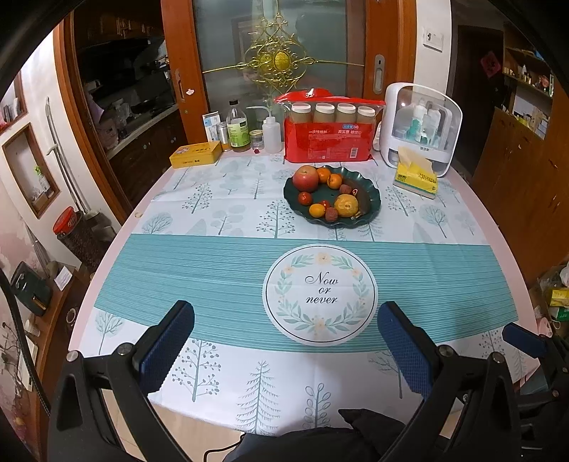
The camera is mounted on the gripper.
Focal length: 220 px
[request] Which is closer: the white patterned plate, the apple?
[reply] The white patterned plate
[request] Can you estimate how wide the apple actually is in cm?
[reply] 6.7 centimetres
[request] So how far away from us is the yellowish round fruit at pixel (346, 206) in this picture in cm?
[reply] 45.0 centimetres
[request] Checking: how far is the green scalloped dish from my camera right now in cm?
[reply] 53.6 centimetres
